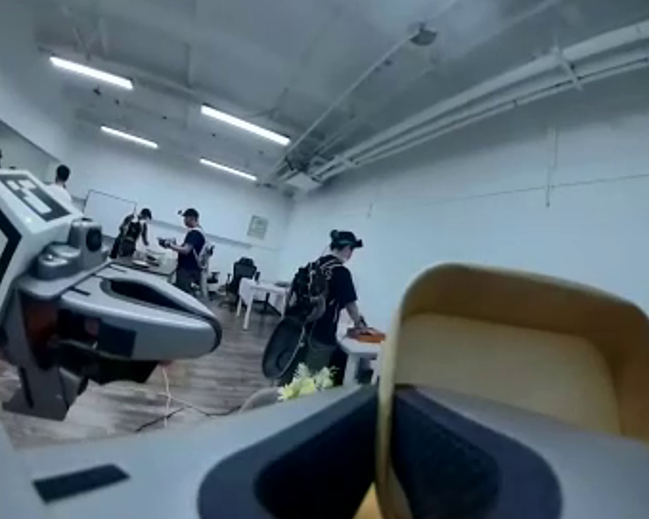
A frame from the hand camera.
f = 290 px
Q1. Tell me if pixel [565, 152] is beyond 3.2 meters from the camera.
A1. No.

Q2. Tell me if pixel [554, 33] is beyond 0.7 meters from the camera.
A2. Yes.

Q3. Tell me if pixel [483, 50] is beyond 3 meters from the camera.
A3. No.

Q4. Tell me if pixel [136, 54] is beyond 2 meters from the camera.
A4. Yes.

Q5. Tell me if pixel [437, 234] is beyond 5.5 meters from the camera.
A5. No.

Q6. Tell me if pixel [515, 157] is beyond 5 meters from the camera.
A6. No.

